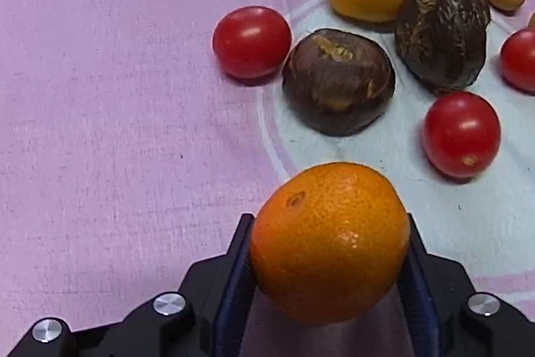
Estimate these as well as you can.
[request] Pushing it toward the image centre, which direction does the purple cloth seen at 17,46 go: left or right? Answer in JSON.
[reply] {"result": "right"}
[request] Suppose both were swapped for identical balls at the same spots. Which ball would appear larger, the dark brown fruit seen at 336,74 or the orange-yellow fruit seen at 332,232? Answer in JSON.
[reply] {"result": "the orange-yellow fruit"}
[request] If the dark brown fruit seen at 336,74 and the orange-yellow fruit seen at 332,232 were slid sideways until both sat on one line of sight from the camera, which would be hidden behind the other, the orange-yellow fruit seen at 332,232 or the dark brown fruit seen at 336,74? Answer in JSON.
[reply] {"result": "the dark brown fruit"}
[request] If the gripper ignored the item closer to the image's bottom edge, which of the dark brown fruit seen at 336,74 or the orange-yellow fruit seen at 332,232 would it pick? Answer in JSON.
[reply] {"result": "the dark brown fruit"}
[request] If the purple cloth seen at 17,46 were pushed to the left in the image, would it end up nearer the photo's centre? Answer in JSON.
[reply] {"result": "no"}
